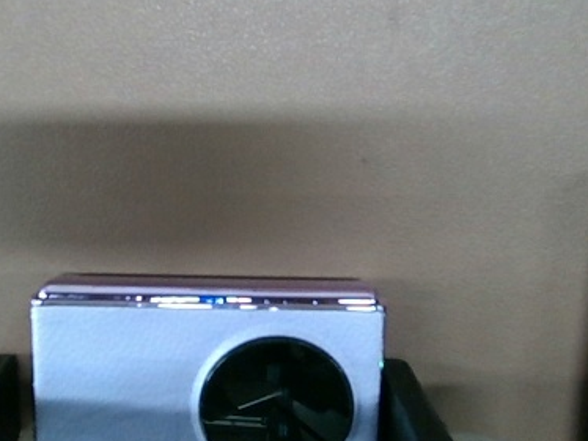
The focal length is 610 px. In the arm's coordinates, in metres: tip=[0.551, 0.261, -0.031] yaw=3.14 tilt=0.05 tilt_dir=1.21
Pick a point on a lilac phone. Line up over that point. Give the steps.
Lilac phone: at (121, 388)
Going straight down, the gripper lands at: (199, 373)
Offset right in the picture ≈ -0.012 m
Offset up in the picture ≈ 0.017 m (measured in the arm's xy plane; from this camera angle, the point appears below the landing spot)
Picture right, in the arm's axes = (cos(yaw), sin(yaw)) = (cos(3.14), sin(3.14)) = (-1.000, 0.002)
Picture up, in the arm's axes = (-sin(yaw), cos(yaw)) = (-0.002, -1.000)
Move = offset right × picture right + offset up × picture up = -0.012 × (-1.000, 0.002) + 0.017 × (-0.002, -1.000) = (0.012, -0.017) m
New position = tip + move = (0.551, 0.261) + (0.012, -0.017) = (0.563, 0.244) m
Distance to move = √(0.012² + (-0.017)²) = 0.021 m
Lined up before the move (within 0.02 m)? 0.021 ≥ 0.02, so no
